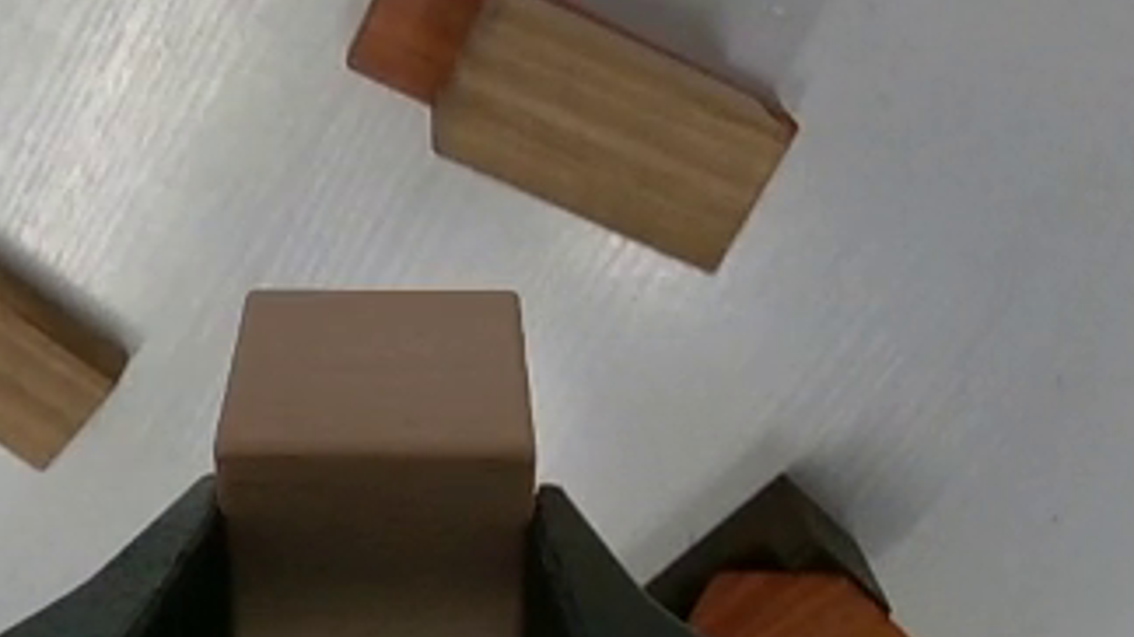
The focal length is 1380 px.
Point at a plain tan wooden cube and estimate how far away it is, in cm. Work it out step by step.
Location: (376, 435)
Edge pixels: (218, 483), (533, 483)
Apparent size = 533 - 218 = 315 px
Real size ≈ 3.0 cm
Depth = focal length · real size / apparent size = 1380 · 3.0 / 315 = 13.1 cm
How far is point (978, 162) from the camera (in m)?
0.30
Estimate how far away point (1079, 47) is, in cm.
28.6
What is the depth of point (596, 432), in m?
0.32
